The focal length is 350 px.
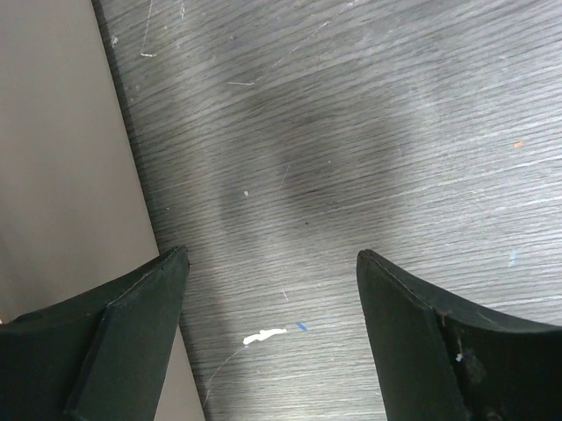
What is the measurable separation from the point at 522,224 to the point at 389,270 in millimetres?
84

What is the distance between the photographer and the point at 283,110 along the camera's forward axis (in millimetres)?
158

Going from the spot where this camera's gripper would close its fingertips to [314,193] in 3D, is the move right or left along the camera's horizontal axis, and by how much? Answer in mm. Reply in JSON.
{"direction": "right", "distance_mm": 21}

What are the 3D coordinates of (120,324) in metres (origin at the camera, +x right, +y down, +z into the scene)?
(-0.039, 0.028, 0.087)

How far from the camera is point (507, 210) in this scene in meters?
0.152

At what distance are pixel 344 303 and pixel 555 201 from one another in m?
0.107

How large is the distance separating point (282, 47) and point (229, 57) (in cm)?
2.4

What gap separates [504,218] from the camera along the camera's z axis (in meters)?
0.154

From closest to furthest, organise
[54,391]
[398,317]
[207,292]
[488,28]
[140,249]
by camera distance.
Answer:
1. [54,391]
2. [398,317]
3. [488,28]
4. [140,249]
5. [207,292]

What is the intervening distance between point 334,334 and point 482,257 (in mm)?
89

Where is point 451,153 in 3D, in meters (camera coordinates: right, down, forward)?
(0.076, -0.026, 0.148)

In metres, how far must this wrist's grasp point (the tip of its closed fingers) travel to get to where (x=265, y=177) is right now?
0.043

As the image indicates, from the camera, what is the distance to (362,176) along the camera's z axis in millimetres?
161

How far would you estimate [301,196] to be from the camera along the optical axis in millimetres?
171

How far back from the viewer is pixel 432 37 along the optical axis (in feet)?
0.440

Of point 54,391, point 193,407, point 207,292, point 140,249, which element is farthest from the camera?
point 193,407

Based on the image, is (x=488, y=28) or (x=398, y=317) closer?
(x=398, y=317)

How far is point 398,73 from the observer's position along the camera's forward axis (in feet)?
0.464

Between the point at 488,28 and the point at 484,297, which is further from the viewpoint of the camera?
the point at 484,297

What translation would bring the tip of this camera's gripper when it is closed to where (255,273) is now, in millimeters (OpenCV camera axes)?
(-10, 15, 45)

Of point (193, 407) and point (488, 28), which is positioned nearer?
point (488, 28)

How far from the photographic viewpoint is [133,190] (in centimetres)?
18.0

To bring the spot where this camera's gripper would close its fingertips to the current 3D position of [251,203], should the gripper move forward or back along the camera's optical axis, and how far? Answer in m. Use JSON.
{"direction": "forward", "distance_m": 0.030}

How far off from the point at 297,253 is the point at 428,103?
0.310ft

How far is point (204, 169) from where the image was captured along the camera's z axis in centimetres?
17.8

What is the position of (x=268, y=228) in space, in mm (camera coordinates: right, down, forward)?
(-4, 7, 182)

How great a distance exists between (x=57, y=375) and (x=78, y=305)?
24 millimetres
